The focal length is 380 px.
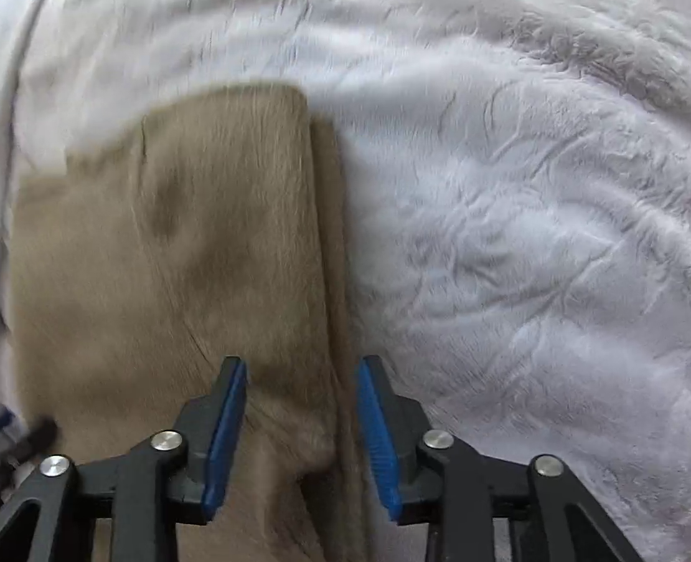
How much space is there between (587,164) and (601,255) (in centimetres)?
4.1

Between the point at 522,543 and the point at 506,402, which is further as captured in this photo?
the point at 506,402

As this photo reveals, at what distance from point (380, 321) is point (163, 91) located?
0.209 meters

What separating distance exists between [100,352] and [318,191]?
12.9 cm

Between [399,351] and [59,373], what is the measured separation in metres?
0.175

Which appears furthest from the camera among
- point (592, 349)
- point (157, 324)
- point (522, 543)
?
point (157, 324)

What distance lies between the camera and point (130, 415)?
0.149 meters

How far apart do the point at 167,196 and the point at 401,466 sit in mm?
143

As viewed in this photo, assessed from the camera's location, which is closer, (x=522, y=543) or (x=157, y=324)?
(x=522, y=543)

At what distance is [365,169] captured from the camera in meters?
0.169

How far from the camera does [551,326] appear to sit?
133mm

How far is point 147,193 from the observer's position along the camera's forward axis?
15.9 cm

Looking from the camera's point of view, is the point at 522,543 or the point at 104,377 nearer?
the point at 522,543

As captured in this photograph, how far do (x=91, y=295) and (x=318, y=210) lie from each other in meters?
0.124

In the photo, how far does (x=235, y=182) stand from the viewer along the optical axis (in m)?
0.146

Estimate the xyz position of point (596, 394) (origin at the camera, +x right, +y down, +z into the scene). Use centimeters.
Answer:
(9.8, 4.4, 12.1)

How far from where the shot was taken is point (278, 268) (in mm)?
141

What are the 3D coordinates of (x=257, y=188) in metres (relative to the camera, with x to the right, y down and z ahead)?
(-0.034, -0.036, 0.145)

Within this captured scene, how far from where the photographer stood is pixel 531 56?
0.156m

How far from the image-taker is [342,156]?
0.174 metres

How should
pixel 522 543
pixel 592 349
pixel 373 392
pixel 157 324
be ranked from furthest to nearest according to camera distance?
pixel 157 324, pixel 592 349, pixel 373 392, pixel 522 543

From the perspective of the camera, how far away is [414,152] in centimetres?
16.6

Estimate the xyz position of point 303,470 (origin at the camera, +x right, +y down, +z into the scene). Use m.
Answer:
(-0.013, 0.066, 0.121)
